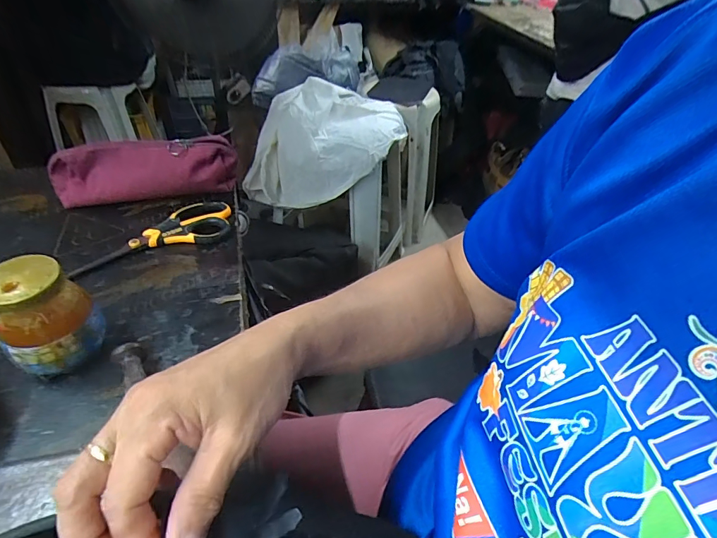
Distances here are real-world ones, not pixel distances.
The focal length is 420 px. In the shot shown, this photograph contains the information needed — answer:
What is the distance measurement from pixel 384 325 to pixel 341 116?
92.1 centimetres

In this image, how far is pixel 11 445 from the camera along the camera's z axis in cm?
31.7

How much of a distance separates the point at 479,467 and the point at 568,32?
2.763 feet

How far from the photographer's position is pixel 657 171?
181mm

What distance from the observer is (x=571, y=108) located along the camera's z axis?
0.254m

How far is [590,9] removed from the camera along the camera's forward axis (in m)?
0.745

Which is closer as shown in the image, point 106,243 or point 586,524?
point 586,524

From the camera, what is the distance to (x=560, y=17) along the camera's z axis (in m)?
0.788

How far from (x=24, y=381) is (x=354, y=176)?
875 mm

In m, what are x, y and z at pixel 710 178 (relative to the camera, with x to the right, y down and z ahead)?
(0.135, -0.035, 0.160)

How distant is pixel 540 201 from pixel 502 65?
1.648 metres

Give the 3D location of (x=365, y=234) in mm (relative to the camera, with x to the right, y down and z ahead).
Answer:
(23, -105, 1276)

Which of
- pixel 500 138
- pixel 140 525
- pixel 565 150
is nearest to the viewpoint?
pixel 140 525

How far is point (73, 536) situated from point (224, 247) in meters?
0.350

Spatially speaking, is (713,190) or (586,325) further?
(586,325)

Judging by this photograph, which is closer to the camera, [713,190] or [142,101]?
[713,190]

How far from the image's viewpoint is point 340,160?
1088mm

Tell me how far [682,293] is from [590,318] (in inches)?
1.54

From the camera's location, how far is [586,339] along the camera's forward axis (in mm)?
195

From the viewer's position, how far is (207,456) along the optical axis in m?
0.204

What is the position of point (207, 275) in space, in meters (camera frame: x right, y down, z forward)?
(-0.169, 0.007, 0.464)

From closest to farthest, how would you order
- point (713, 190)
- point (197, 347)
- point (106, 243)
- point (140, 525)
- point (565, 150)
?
1. point (713, 190)
2. point (140, 525)
3. point (565, 150)
4. point (197, 347)
5. point (106, 243)

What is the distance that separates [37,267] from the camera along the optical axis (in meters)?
0.327
